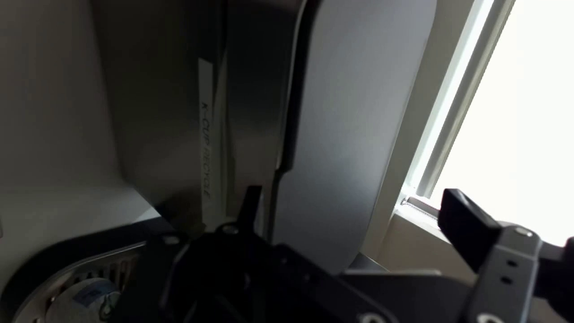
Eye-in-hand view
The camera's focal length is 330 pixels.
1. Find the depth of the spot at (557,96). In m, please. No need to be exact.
roughly 0.64 metres
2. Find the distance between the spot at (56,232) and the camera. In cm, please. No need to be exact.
roughly 32 centimetres
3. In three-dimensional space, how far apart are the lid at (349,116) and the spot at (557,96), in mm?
roughly 677 millimetres
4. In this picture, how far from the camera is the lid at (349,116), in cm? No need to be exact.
roughly 18 centimetres
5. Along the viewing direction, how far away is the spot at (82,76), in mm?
roughly 287 millimetres
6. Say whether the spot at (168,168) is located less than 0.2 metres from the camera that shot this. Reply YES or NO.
NO
